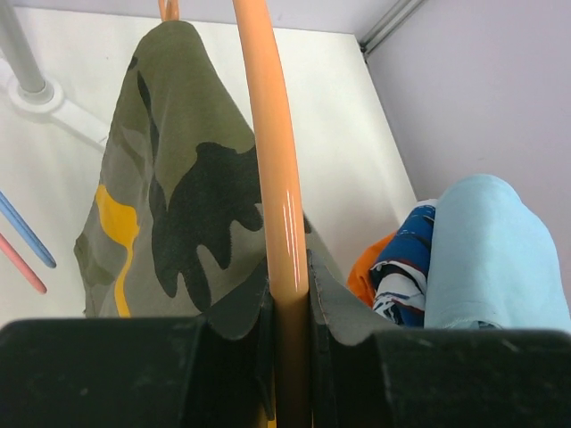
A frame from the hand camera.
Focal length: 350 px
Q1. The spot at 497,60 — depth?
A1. The spot at 497,60 sits about 59.5 cm away.

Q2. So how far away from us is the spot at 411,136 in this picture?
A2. 77.0 cm from the camera.

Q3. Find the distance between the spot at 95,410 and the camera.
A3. About 2.9 cm from the camera.

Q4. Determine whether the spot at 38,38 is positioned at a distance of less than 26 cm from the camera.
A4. No.

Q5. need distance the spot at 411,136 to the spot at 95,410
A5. About 81.7 cm apart.

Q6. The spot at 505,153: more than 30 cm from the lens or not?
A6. Yes.

